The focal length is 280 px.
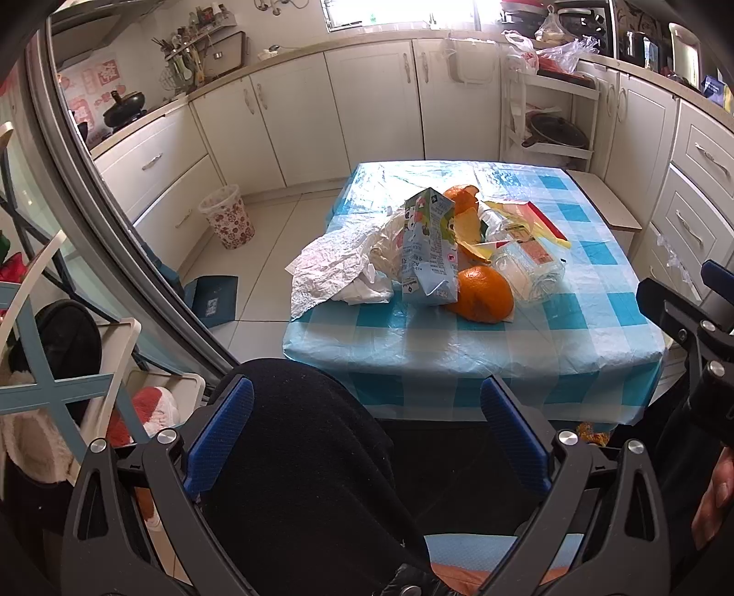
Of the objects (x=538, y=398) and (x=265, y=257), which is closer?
(x=538, y=398)

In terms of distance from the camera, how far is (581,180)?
0.749 meters

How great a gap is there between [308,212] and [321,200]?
0.111 metres

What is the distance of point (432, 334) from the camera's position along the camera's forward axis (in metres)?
0.285

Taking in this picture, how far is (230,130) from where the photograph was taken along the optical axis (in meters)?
1.111

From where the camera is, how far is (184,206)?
107.4 centimetres

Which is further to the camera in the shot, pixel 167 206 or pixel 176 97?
pixel 176 97

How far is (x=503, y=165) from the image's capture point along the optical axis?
1.705ft

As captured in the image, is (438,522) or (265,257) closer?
(438,522)

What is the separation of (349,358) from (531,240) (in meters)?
0.241

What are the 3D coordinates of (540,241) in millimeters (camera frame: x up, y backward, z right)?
(65, -276, 202)

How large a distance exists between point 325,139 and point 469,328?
120.2cm

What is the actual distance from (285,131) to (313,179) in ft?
0.966

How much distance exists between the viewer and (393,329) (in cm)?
29.7

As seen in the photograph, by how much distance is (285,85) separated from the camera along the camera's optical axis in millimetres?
944

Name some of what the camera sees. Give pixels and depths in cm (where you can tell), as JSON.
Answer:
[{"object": "crushed drink carton", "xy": [428, 243], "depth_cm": 28.1}, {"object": "blue dustpan", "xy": [214, 300], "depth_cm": 99.2}, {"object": "clear plastic bottle", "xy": [527, 270]}, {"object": "flowered waste bin", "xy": [227, 215], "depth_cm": 108.9}, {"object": "red-yellow wrapper", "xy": [541, 220], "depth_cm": 23.1}, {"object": "blue-checked table", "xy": [573, 348], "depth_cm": 23.7}]

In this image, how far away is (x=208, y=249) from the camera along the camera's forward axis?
125.2cm

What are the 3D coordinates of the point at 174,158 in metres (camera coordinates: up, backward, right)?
(0.644, -0.966, -0.880)
